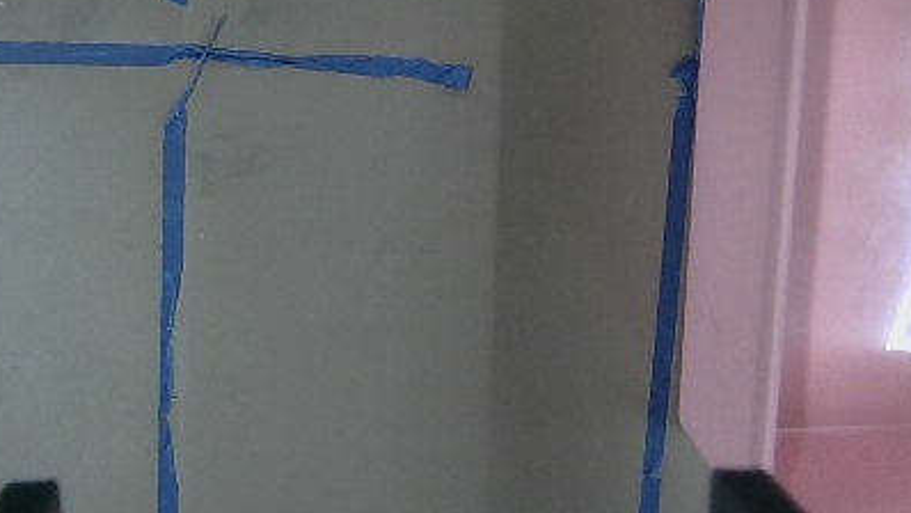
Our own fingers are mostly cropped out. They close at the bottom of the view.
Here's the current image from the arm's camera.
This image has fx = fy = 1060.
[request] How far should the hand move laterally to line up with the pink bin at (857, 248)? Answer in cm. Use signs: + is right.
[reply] +25.1
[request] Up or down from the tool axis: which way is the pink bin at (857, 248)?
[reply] down
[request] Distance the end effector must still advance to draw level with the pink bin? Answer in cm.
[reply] 34.7
